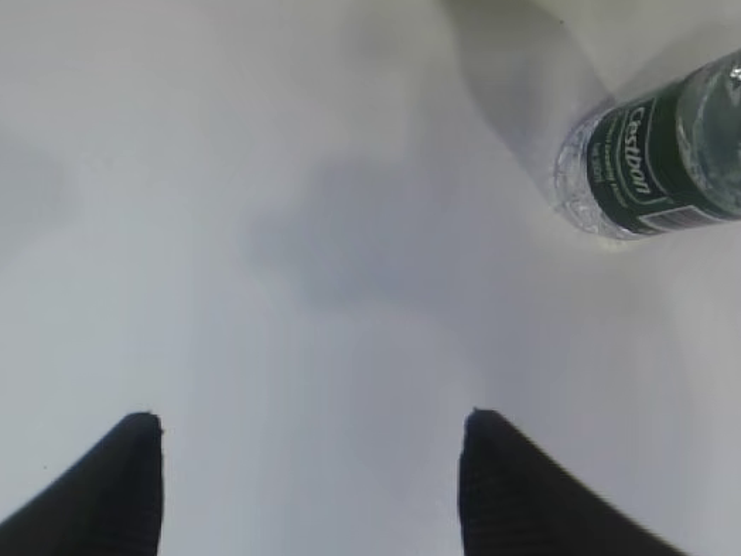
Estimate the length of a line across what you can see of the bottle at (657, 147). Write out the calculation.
Real span ≈ 5.2 cm
Edge pixels: (648, 94), (671, 230)
Span in pixels = √((671 − 648)² + (230 − 94)²) = 138 px
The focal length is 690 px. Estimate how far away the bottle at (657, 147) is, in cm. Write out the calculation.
Depth = focal length × real span ÷ span in pixels = 690 × 5.2 ÷ 138 = 26.0 cm
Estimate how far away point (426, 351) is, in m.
0.297
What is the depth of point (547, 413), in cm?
30.7
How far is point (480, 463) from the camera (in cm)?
10.8
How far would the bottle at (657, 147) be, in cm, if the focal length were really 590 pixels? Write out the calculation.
Depth = focal length × real span ÷ span in pixels = 590 × 5.2 ÷ 138 = 22.2 cm
